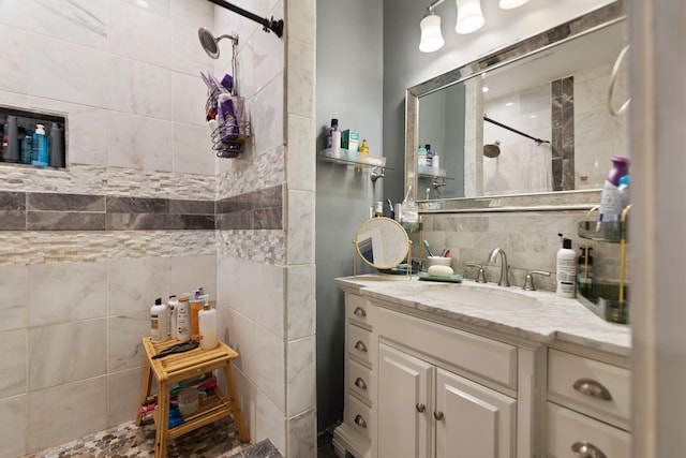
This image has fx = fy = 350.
(1) Please estimate the real-world length of the hanging shower caddy, taking its longest visible dimension. A rough figure will do.
Solution: 2 ft
(2) More than 0.1 ft wide: is that true of the hand soap pump bottle at (566, 269)? Reply YES or NO.
Solution: YES
(3) Distance of the countertop tray at (443, 279) from the lens? A rough figure will do.
Solution: 5 ft
